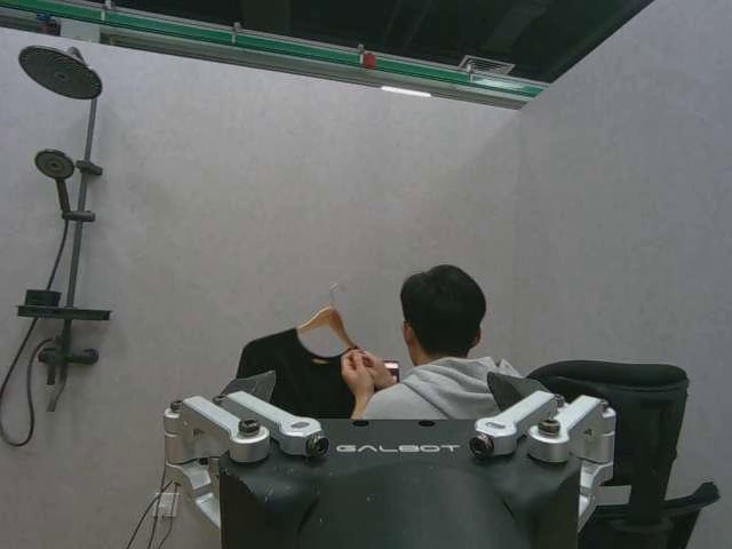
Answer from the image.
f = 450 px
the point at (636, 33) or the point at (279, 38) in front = the point at (636, 33)
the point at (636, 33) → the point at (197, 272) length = 1.77 m
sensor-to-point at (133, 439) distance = 1.72 m
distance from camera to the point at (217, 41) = 3.40 m
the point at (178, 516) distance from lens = 1.72 m
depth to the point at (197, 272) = 1.81 m
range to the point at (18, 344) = 1.66 m
